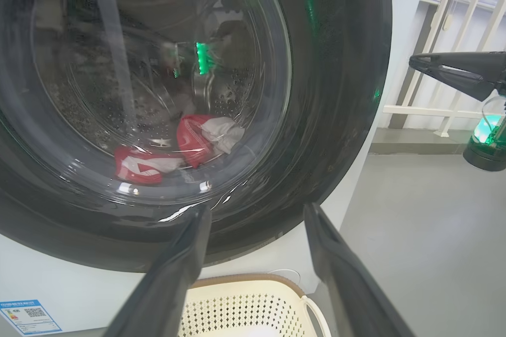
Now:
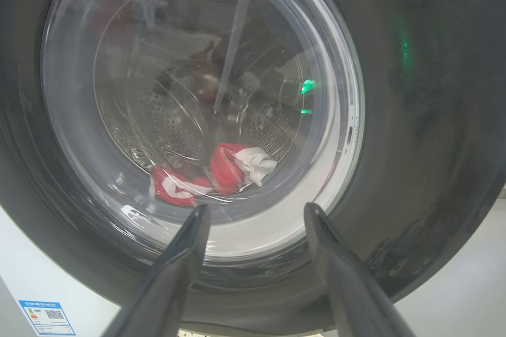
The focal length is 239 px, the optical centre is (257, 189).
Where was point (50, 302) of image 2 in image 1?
[28, 300]
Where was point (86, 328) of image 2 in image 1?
[73, 321]
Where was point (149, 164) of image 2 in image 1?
[111, 146]
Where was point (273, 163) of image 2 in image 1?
[241, 130]
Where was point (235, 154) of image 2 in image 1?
[201, 126]
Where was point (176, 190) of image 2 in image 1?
[142, 168]
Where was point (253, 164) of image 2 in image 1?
[221, 134]
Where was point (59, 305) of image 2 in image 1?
[38, 302]
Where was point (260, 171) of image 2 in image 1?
[229, 140]
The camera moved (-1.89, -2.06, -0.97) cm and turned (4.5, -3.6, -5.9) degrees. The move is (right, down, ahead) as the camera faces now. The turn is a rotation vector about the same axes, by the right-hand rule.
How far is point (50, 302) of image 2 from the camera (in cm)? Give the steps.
Same point in image 1: (28, 300)
Lens distortion: too large to triangulate
Depth by eye: about 40.5 cm
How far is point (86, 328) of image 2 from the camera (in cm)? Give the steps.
Same point in image 1: (73, 321)
Lens distortion: too large to triangulate
Depth by eye: about 45.4 cm
